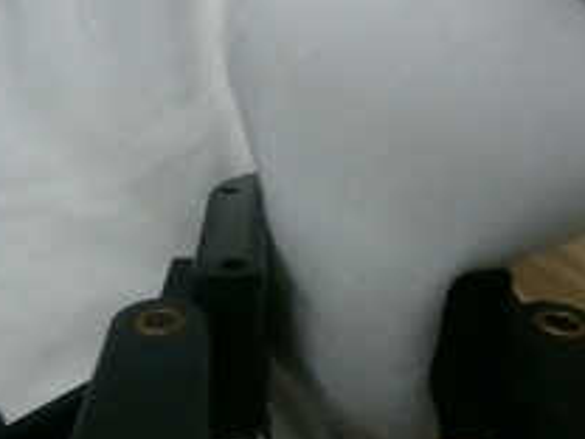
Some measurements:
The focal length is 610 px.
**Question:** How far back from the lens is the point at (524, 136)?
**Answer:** 0.069 metres

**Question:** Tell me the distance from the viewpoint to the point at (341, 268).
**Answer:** 0.081 metres

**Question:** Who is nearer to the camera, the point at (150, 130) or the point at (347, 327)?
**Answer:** the point at (347, 327)

